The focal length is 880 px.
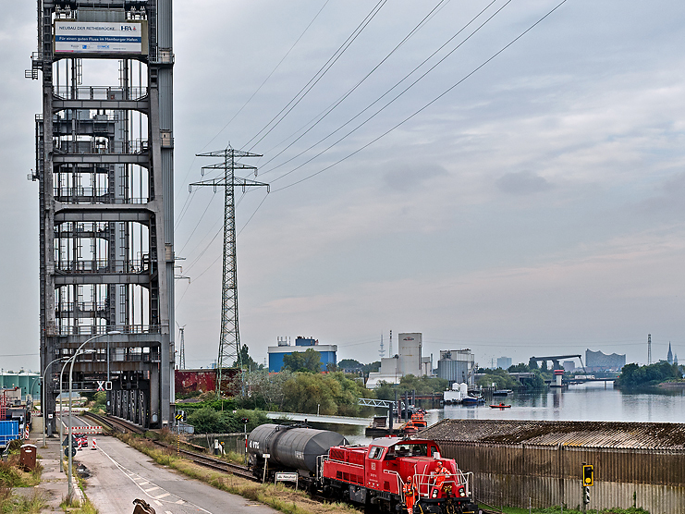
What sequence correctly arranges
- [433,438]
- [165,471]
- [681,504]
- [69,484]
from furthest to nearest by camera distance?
[165,471]
[433,438]
[69,484]
[681,504]

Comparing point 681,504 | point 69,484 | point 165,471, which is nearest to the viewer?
point 681,504

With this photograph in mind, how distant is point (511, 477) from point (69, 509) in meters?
19.1

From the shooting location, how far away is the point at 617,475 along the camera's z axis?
34752 mm

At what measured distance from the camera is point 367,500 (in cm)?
3616

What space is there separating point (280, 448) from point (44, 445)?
3515 cm

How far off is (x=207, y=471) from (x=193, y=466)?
4.61 m

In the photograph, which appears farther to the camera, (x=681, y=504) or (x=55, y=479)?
(x=55, y=479)

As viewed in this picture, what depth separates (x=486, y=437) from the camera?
42.1 metres

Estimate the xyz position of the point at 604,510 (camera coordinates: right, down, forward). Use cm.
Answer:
(1043, 1014, 3486)

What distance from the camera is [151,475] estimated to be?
175 ft

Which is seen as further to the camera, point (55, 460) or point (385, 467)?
point (55, 460)

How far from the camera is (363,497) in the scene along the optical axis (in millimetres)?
36505

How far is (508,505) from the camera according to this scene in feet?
128

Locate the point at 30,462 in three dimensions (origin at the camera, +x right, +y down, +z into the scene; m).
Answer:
(-19.39, 12.80, 54.26)

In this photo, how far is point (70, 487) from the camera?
127ft

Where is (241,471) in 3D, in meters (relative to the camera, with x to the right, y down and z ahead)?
(-6.20, 13.26, 53.81)

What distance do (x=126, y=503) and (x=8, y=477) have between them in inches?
394

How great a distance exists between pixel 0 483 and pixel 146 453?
83.1 feet

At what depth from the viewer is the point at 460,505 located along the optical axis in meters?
32.9

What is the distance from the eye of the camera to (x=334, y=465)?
40.0 meters

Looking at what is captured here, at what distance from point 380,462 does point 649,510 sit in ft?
34.3

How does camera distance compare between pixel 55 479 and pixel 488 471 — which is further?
pixel 55 479
